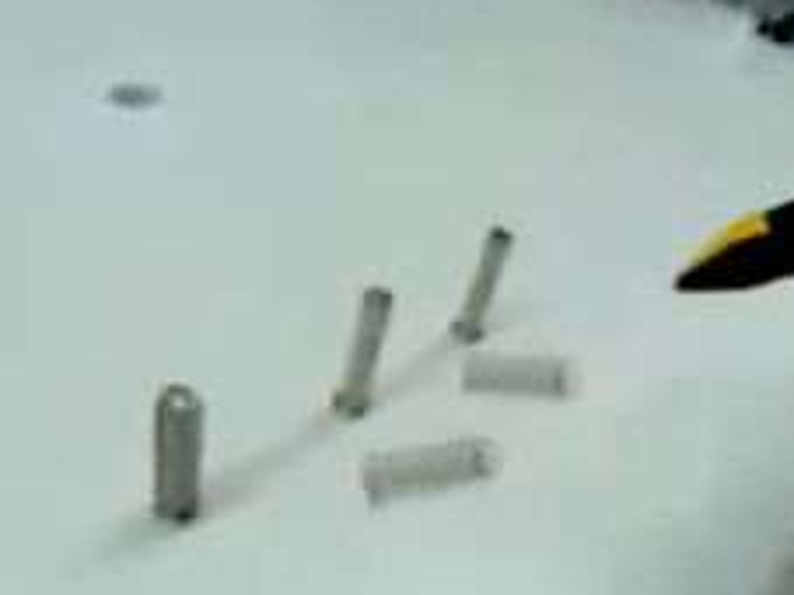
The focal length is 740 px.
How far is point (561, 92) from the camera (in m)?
0.687
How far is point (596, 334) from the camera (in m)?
0.380
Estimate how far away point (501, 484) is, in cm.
28.5
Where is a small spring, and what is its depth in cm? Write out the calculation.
Location: (397, 474)
Endpoints: (365, 479), (497, 458)
Size in the image = sqrt((497 - 365)**2 + (479 - 458)**2) = 134 px
Real size ~ 5.2 cm
Depth = focal length * real size / size in the image = 740 * 5.2 / 134 = 28.7 cm
